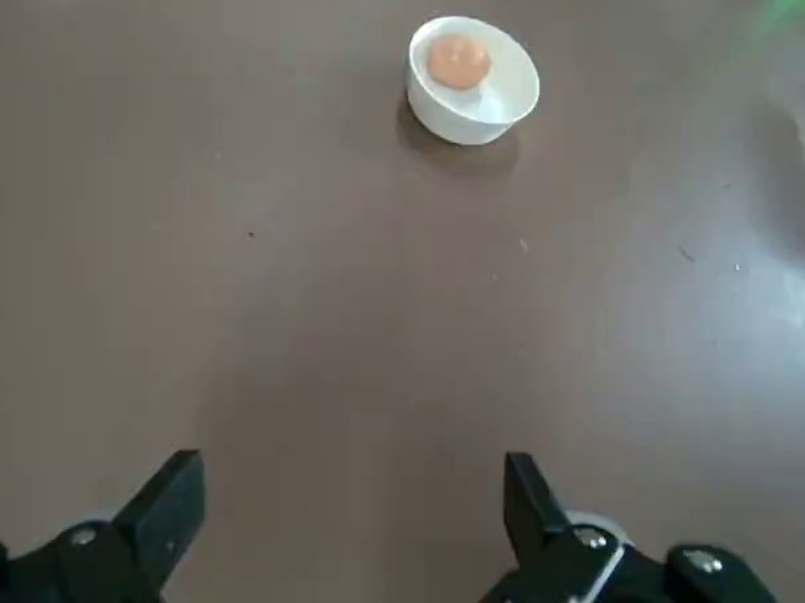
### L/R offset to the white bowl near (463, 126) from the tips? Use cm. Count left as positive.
-6.9

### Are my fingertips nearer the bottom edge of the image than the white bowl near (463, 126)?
yes

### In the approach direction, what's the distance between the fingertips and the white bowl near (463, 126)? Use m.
0.293

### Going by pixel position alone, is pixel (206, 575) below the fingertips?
yes

